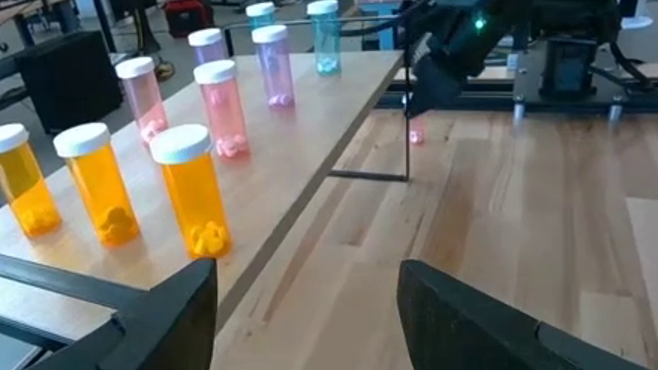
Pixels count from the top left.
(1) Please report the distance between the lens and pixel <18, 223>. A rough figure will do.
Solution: 267 mm
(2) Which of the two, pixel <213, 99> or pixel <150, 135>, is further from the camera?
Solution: pixel <150, 135>
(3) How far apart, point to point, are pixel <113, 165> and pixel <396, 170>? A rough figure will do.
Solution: 403 mm
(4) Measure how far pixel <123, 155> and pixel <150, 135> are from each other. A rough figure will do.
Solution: 25 mm
